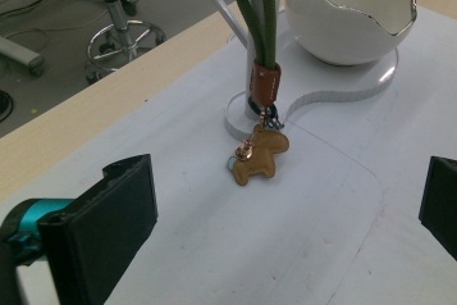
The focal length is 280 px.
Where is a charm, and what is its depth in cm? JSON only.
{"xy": [260, 156], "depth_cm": 24.0}
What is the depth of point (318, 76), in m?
0.299
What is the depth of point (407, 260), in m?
0.210
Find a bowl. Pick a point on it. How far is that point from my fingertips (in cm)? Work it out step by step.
Where the fingertips would meet: at (283, 169), depth ≈ 11.4 cm
Bowl: at (351, 30), depth ≈ 24.9 cm
Forward = object depth − fingertip depth = 24.9 − 11.4 = 13.5 cm
Right of the fingertips ≈ 7.2 cm
Down from the fingertips ≈ -11.6 cm
Straight-line distance = √(forward² + right² + down²) = √(13.5² + 7.2² + (-11.6)²) = 19.2 cm
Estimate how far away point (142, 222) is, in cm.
8.5
